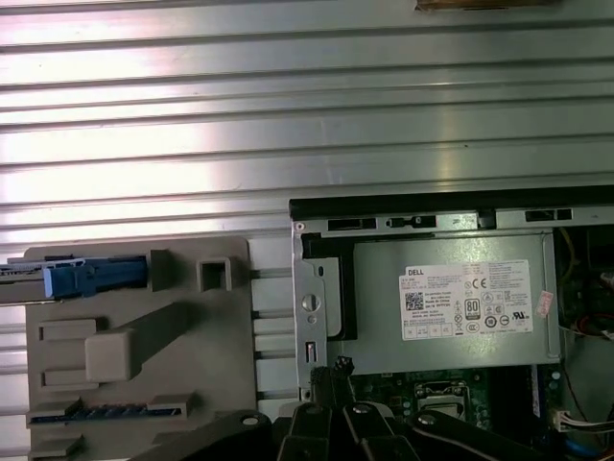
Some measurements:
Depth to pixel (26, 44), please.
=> 378mm
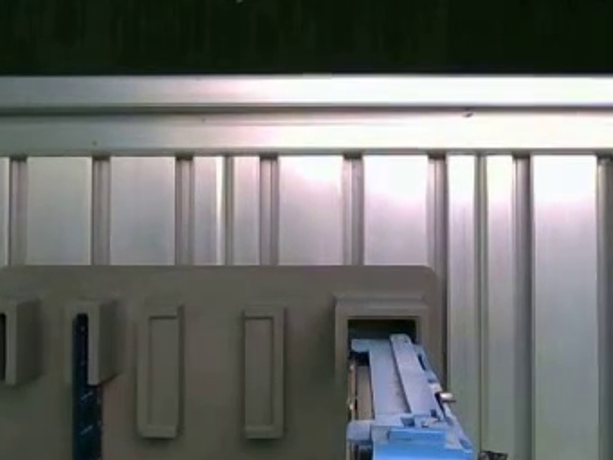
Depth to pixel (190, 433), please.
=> 332mm
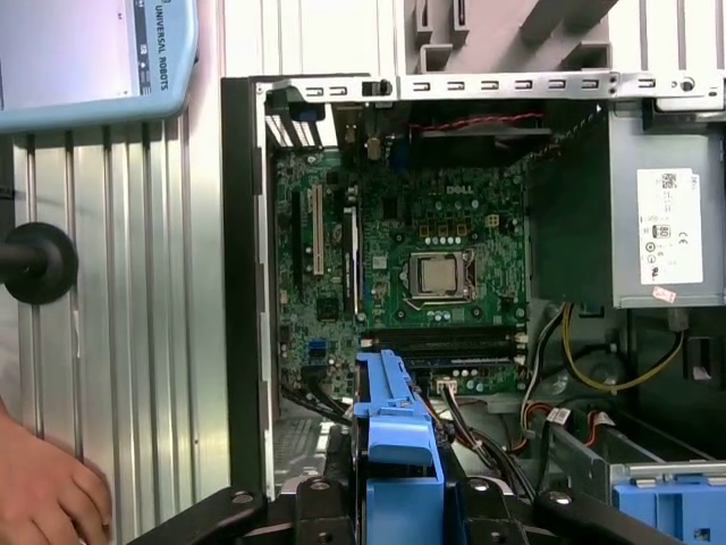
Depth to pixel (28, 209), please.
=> 457mm
